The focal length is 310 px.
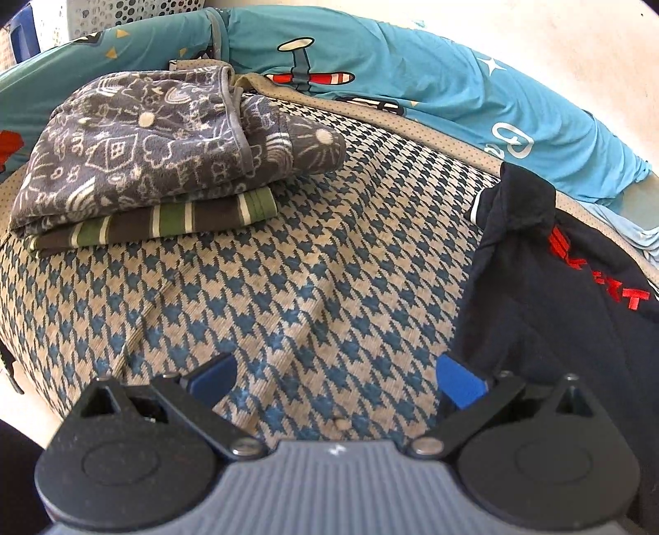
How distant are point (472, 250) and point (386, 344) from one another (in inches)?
6.01

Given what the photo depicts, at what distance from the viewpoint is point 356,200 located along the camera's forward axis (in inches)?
11.31

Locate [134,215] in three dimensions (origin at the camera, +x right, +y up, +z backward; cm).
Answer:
(-16.5, 5.6, -20.8)

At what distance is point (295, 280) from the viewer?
227mm

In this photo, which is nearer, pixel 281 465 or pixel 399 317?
pixel 281 465

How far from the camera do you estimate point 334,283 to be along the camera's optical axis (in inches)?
8.92

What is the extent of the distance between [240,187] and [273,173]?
30mm

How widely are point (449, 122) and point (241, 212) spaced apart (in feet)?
1.17

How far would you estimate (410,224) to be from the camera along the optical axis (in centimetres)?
29.4

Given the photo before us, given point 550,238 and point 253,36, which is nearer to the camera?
point 550,238

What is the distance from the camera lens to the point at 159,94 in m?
0.23

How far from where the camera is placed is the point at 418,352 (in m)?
0.21

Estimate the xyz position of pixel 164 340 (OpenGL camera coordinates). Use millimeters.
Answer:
(-110, -37, -172)

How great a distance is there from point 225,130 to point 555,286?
0.35m

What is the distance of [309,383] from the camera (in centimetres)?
17.7

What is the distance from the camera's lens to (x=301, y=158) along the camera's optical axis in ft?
0.81

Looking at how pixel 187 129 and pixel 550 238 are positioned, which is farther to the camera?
pixel 550 238

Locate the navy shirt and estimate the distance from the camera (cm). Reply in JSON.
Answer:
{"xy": [576, 329], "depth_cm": 24.0}
